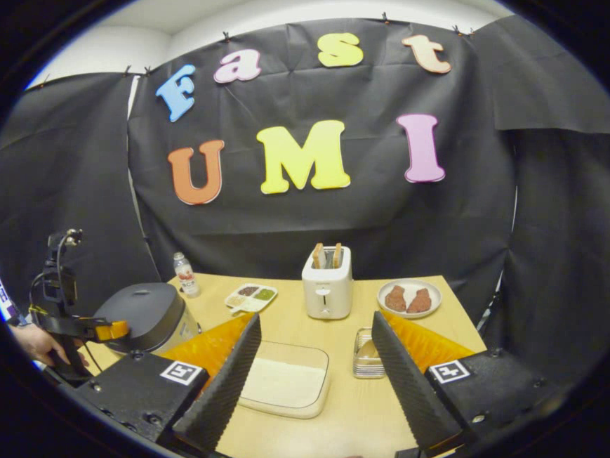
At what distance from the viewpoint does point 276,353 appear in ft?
1.405

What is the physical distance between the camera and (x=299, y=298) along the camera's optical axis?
71.8cm

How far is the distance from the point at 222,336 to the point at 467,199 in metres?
0.987

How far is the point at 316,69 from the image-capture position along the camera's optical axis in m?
0.754

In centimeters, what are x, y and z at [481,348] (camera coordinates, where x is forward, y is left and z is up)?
(32.7, -40.5, -31.8)

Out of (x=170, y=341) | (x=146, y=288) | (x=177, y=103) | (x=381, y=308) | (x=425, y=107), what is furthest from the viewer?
(x=177, y=103)

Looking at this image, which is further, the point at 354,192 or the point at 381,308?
the point at 354,192

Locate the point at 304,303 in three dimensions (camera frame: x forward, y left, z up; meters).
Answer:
(0.684, 0.003, -0.267)

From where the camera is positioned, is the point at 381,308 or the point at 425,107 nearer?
the point at 381,308

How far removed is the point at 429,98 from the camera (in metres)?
0.693

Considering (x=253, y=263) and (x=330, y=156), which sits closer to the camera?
(x=330, y=156)

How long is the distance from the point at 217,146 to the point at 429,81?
39.64 inches

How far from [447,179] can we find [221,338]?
94.6 centimetres

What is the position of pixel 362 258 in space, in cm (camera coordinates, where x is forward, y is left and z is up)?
(89.9, -23.6, -13.9)

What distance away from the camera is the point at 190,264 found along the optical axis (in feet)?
3.356

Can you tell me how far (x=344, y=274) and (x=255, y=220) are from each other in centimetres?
52.0

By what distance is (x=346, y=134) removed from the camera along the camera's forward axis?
0.813 metres

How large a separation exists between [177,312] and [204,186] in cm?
68.9

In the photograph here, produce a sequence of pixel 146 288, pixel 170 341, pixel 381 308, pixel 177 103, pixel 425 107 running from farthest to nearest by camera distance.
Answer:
pixel 177 103 > pixel 425 107 > pixel 381 308 > pixel 146 288 > pixel 170 341

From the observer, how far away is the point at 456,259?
0.820m

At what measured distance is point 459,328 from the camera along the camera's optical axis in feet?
1.398

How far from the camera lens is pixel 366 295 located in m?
0.680

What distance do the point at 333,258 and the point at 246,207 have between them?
49.5 centimetres
